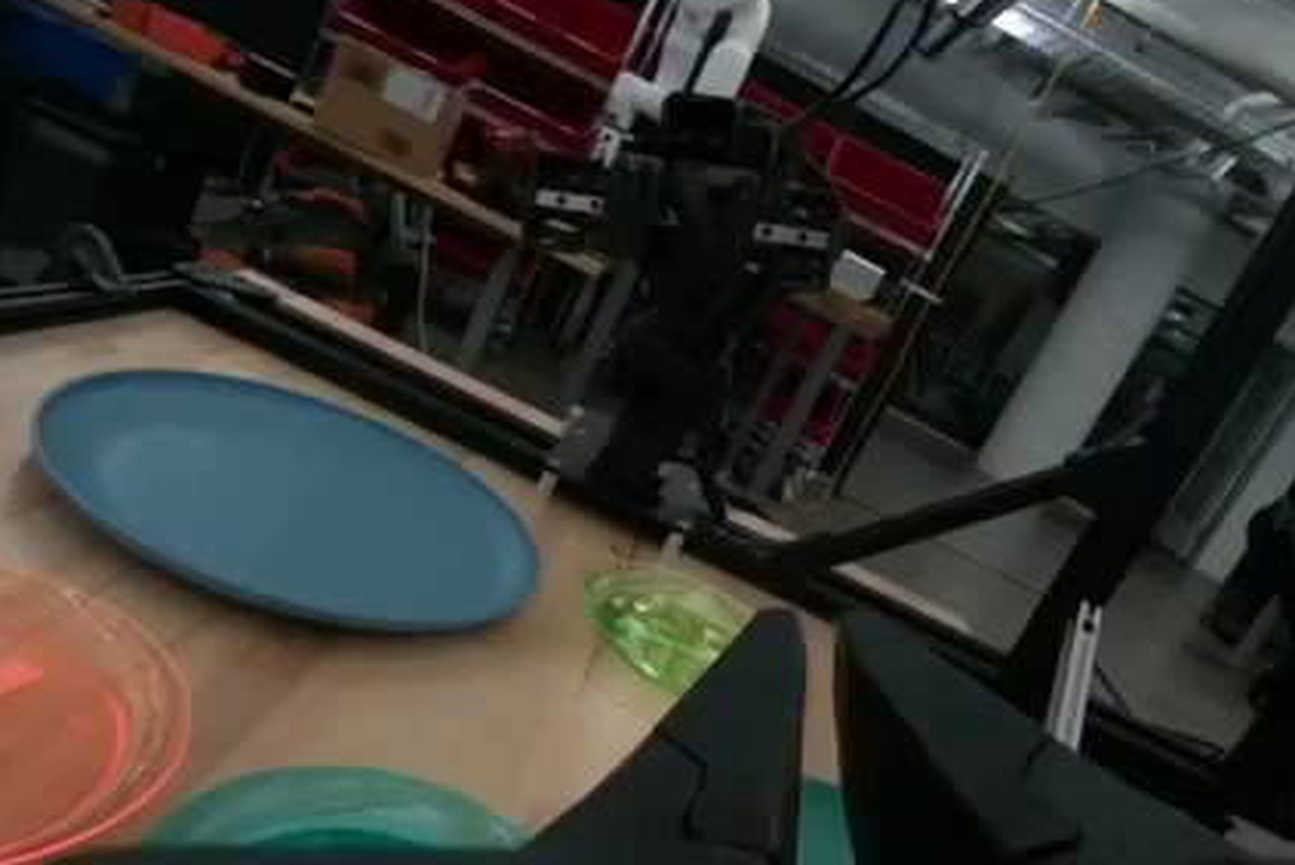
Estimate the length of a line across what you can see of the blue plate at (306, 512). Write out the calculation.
Real size ~ 26.4 cm
Opposite edges: (37, 414), (532, 591)
Size in the image = sqrt((532 - 37)**2 + (591 - 414)**2) = 526 px
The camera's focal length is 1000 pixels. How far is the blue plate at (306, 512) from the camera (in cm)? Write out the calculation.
Distance = focal length * real size / size in the image = 1000 * 26.4 / 526 = 50.2 cm
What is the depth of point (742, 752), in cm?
7.1
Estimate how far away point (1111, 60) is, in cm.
453.2
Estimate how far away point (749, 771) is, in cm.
6.9
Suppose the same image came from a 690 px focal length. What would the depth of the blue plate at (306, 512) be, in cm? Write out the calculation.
Distance = focal length * real size / size in the image = 690 * 26.4 / 526 = 34.6 cm
